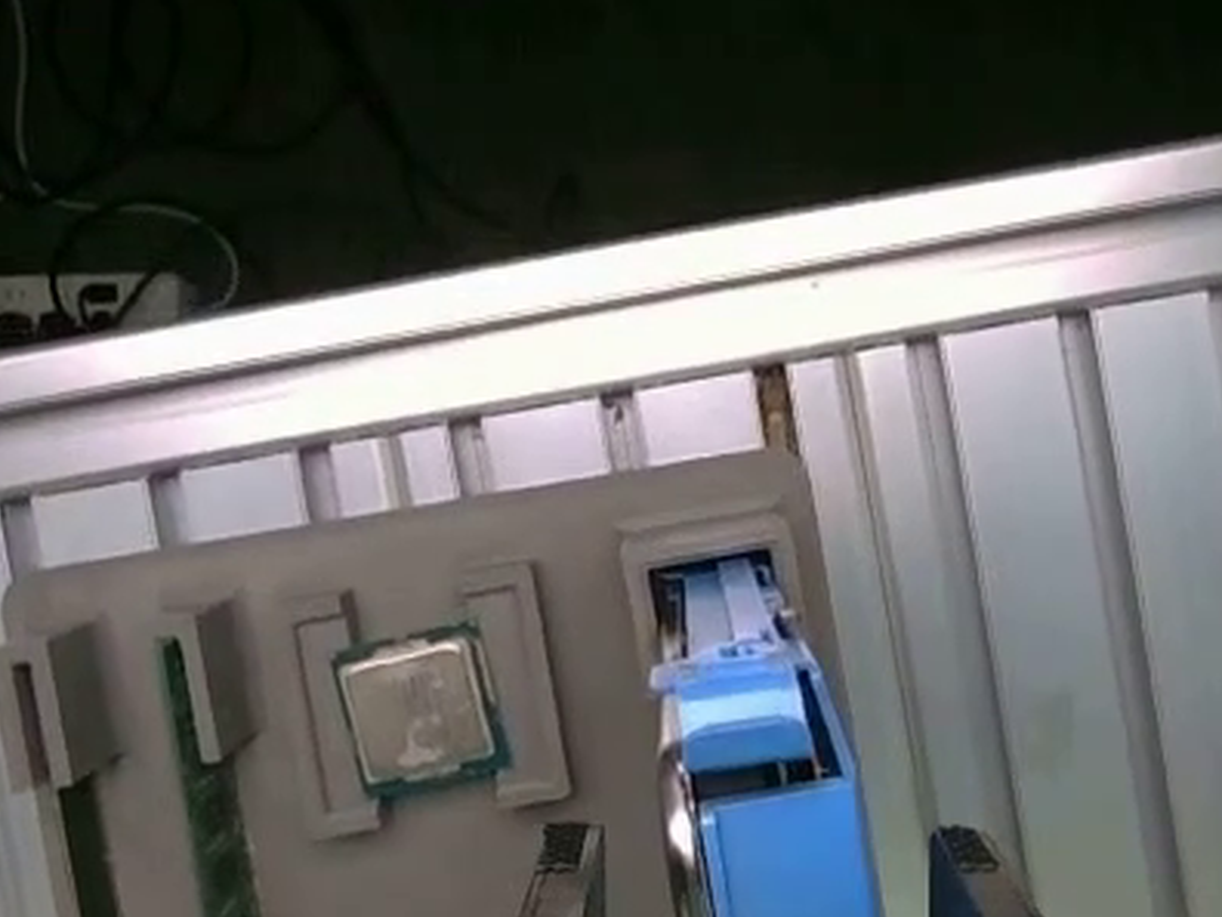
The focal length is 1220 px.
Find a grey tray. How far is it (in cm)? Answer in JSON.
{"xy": [316, 582], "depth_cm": 30.6}
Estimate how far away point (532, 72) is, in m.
1.143
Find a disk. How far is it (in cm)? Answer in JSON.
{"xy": [766, 825], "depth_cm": 15.6}
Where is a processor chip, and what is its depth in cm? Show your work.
Pixel: (421, 708)
Edge pixels: (346, 730), (493, 693)
Span in pixels = sqrt((493 - 346)^2 + (730 - 693)^2) = 152 px
Physical span ≈ 3.7 cm
Distance = focal length * physical span / span in pixels = 1220 * 3.7 / 152 = 29.7 cm
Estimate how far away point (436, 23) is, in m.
1.142
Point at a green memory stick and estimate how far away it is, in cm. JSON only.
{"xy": [226, 847], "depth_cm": 29.5}
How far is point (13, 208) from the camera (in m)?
1.157
